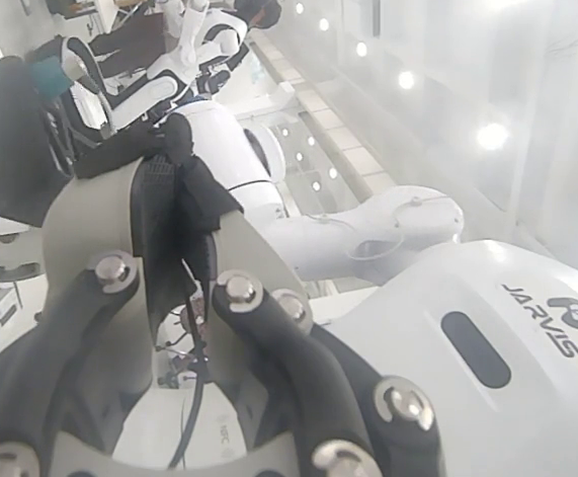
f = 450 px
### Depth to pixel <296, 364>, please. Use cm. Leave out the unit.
8

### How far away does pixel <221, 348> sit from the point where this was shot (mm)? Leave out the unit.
92

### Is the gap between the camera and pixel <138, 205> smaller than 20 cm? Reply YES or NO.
YES

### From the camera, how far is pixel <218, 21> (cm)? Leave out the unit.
228

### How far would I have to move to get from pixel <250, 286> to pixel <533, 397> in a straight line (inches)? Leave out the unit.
14

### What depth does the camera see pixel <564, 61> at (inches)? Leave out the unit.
171

